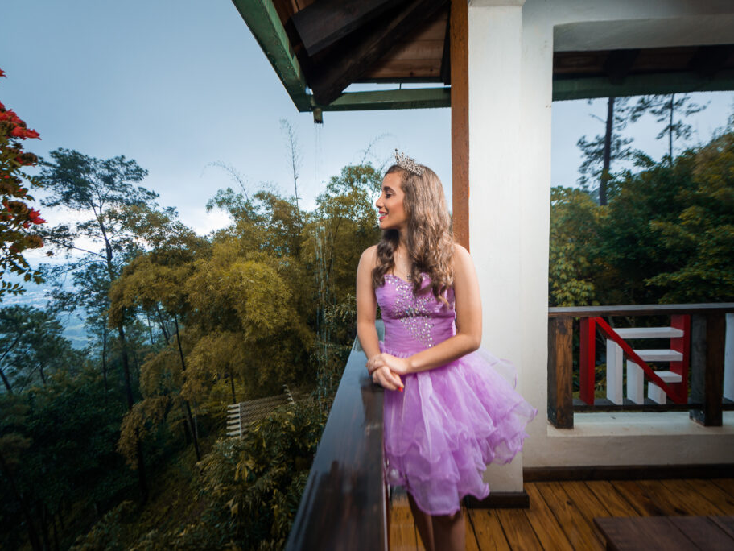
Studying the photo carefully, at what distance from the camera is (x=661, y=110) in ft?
18.7

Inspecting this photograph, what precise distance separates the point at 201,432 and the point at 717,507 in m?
17.2

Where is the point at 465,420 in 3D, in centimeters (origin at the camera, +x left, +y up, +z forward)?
(-29, -42, 91)

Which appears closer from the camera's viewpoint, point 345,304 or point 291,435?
point 291,435

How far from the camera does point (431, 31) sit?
6.58 ft

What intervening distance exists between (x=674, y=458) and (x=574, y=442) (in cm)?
59

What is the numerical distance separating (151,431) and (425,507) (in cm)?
1732

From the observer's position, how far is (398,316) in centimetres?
109

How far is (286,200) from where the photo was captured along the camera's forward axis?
9.81 meters

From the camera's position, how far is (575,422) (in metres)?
1.91

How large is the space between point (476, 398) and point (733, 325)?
82.0 inches

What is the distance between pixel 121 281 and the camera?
10.2m

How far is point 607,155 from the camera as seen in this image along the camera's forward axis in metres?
6.27

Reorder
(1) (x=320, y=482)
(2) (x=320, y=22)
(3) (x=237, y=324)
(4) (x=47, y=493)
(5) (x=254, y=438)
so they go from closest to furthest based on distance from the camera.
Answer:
(1) (x=320, y=482)
(2) (x=320, y=22)
(5) (x=254, y=438)
(3) (x=237, y=324)
(4) (x=47, y=493)

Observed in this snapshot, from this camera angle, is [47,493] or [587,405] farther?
[47,493]

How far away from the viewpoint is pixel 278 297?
26.0ft

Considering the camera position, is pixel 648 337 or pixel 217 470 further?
pixel 217 470

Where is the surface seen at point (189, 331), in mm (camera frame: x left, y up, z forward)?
(6444, -2029, 11562)

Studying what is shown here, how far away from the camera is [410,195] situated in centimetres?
110

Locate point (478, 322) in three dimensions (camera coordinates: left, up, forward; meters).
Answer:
(-0.35, -0.15, 1.00)

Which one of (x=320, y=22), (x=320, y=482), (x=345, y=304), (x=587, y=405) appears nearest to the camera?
(x=320, y=482)

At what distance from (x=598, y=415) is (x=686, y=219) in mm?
5598

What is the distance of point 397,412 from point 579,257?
6.64 meters
